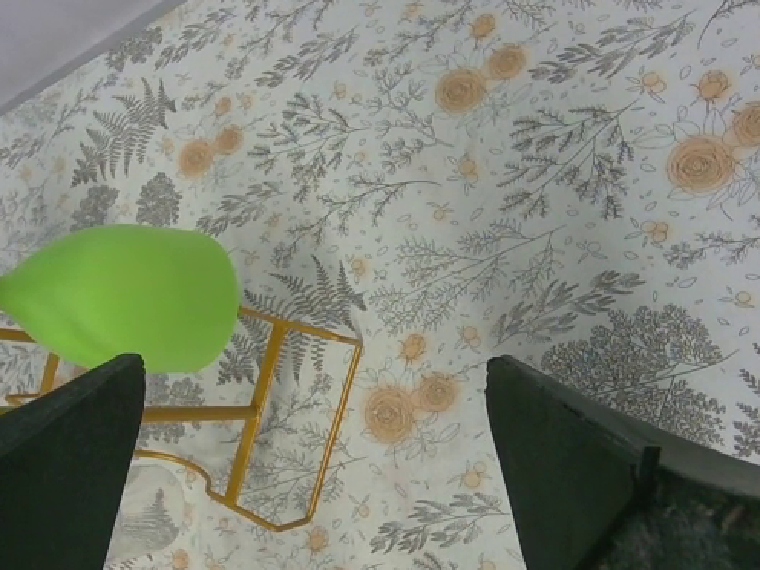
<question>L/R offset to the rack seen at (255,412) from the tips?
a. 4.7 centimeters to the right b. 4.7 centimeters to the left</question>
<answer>b. 4.7 centimeters to the left</answer>
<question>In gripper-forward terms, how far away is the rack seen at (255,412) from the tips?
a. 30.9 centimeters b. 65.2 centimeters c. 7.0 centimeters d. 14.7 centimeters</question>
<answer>d. 14.7 centimeters</answer>
